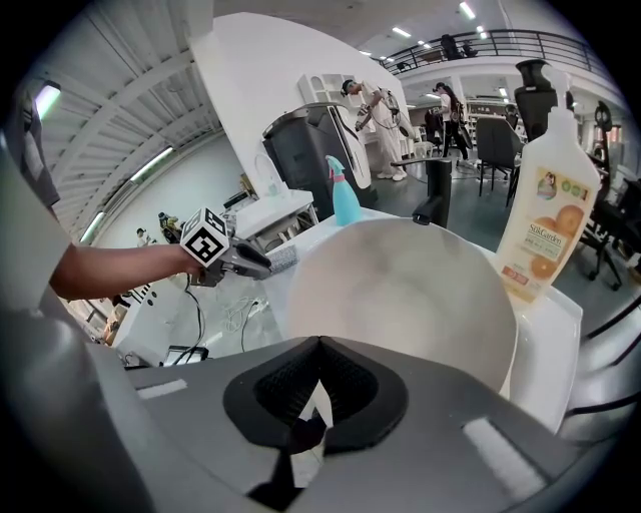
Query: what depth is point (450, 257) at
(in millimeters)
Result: approximately 219 millimeters
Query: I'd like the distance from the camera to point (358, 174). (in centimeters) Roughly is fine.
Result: approximately 125 centimeters
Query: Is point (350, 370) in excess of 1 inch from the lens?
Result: yes
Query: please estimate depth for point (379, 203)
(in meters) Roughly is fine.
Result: approximately 1.66 meters
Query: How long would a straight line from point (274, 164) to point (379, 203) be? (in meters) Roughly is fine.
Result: approximately 1.21 meters
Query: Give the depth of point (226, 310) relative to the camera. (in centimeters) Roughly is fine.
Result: approximately 152 centimeters
